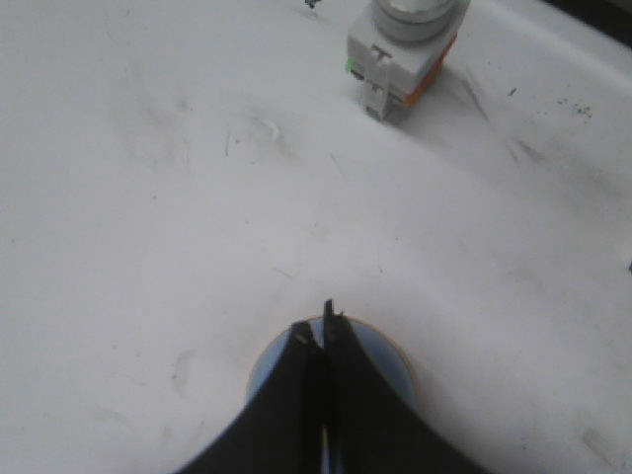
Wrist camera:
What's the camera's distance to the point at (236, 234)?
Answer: Depth: 0.207m.
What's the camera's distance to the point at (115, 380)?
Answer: Depth: 0.192m.
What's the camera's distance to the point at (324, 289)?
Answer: Depth: 0.200m.
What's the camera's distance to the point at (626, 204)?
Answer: Depth: 0.206m.
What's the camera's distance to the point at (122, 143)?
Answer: Depth: 0.219m.
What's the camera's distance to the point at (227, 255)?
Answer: Depth: 0.204m.
